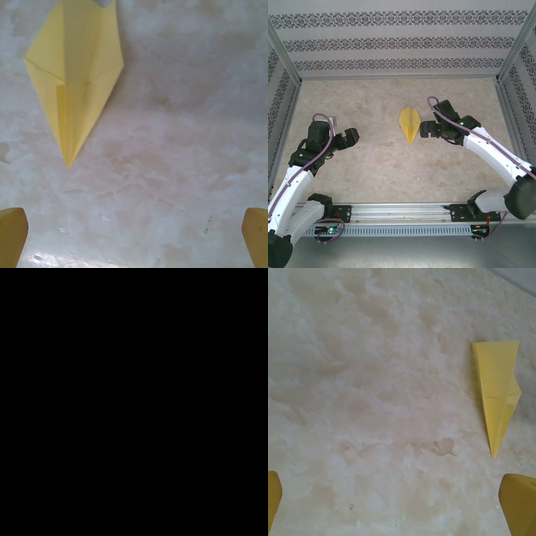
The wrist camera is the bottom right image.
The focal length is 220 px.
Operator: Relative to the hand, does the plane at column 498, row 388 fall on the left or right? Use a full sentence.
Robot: The plane at column 498, row 388 is positioned to the gripper's right.
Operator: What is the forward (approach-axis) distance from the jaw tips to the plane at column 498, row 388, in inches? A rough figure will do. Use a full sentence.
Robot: Projected onto the approach axis, the distance from the fingertips to the plane at column 498, row 388 comes to 10 in.
